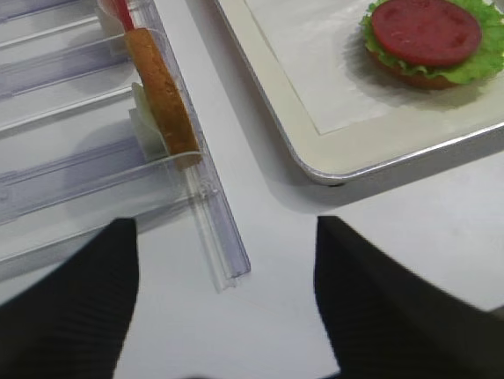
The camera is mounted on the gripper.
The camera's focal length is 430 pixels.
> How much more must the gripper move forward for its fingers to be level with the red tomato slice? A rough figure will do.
0.25 metres along the approach axis.
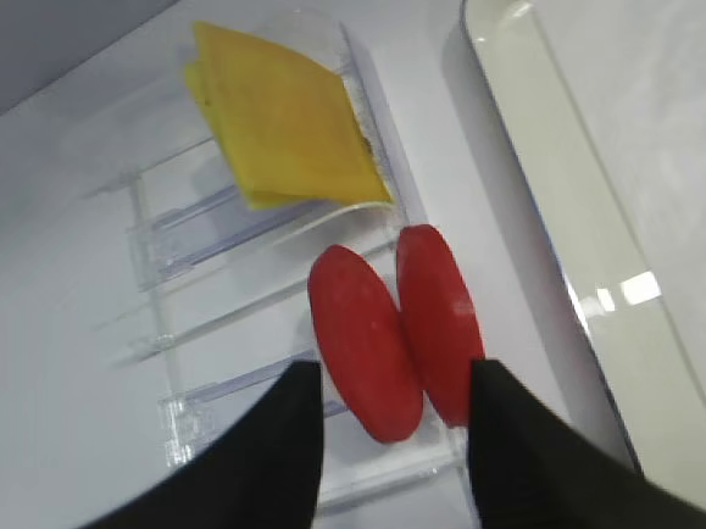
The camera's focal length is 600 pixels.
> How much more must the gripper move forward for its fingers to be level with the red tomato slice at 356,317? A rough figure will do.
0.12 metres along the approach axis.
